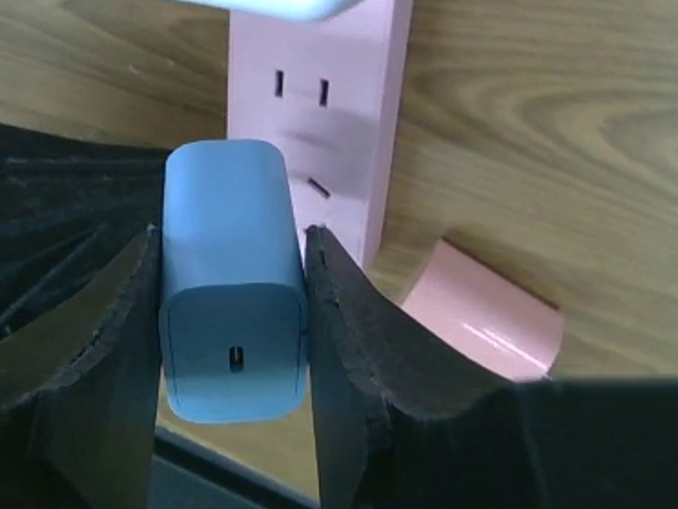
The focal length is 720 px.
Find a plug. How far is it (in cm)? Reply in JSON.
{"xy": [234, 311], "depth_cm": 12.6}
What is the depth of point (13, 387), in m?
0.073
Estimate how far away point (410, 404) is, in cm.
6.3
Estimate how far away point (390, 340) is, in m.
0.088
